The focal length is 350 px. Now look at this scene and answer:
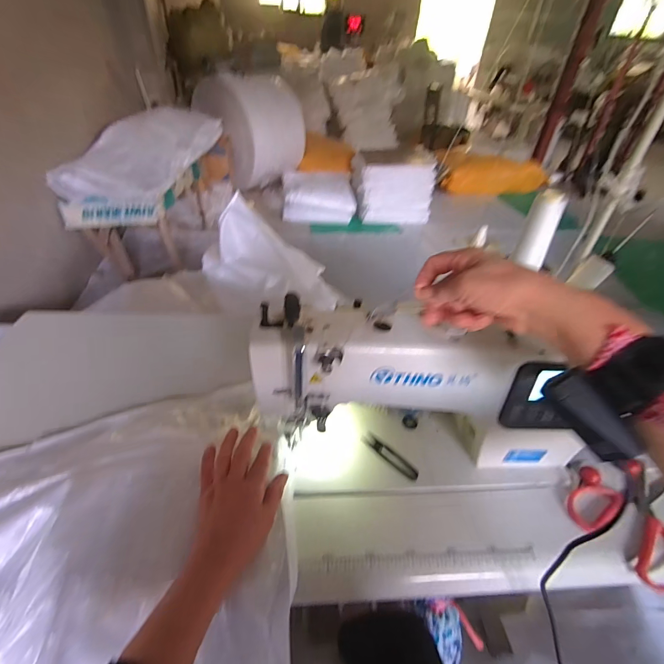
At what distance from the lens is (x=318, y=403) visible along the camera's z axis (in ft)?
1.431

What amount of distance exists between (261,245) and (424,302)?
40.37 inches

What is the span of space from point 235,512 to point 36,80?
7.748 feet

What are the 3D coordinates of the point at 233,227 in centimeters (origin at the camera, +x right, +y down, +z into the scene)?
(-34.6, -36.9, 124.3)

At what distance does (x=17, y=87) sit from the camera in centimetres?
160.0

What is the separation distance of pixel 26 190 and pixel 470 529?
7.224ft

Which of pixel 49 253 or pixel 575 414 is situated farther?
pixel 49 253

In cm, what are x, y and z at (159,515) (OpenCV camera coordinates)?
(-21.4, 22.8, 43.8)

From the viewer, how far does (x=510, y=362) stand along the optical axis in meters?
0.408

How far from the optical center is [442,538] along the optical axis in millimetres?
446

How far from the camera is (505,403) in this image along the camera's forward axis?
0.430 metres

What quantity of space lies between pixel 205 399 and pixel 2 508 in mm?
270

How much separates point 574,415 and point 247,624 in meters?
0.406

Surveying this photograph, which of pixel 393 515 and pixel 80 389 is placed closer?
pixel 393 515

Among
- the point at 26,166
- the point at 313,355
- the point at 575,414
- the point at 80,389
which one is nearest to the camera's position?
the point at 575,414

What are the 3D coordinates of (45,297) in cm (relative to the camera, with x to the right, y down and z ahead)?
(-146.5, -17.7, 181.0)

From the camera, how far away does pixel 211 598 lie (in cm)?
36.1

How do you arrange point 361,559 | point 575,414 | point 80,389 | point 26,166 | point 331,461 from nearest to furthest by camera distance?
point 575,414
point 361,559
point 331,461
point 80,389
point 26,166

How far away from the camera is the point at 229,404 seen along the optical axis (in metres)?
0.585

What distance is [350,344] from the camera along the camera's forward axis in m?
0.385

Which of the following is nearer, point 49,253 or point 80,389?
point 80,389

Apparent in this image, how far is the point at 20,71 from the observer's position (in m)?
1.617

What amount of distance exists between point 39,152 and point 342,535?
2260mm
